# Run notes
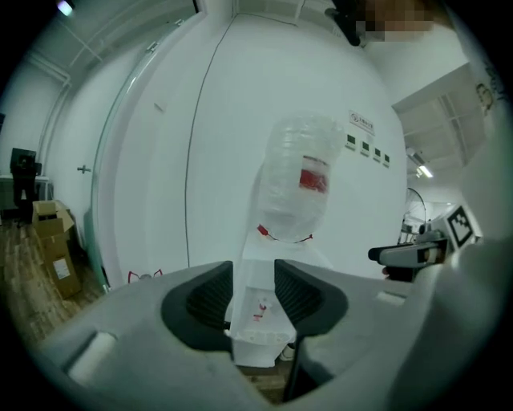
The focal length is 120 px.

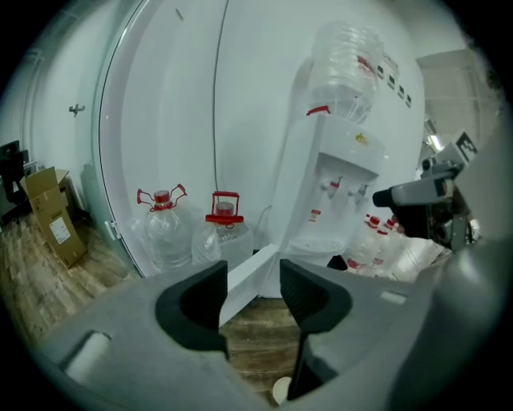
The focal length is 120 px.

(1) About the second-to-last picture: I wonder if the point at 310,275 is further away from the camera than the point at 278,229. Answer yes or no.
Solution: no
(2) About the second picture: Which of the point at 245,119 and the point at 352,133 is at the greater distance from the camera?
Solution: The farther one is the point at 245,119.
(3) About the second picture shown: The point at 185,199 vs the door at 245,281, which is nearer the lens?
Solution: Closer: the door at 245,281
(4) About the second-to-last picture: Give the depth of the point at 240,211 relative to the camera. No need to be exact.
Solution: Roughly 0.58 meters.
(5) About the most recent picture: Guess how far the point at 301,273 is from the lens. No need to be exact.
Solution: Roughly 0.07 meters.
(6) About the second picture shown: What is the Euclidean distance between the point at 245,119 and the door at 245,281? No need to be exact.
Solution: 0.59 meters or so.
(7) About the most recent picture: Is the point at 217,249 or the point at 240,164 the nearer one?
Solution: It looks like the point at 217,249 is nearer.
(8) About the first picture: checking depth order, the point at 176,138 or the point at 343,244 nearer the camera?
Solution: I'd say the point at 176,138.
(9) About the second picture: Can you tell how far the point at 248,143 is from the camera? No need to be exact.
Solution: Looks like 0.49 meters.
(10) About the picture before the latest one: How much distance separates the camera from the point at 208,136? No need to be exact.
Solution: Maybe 0.55 meters.
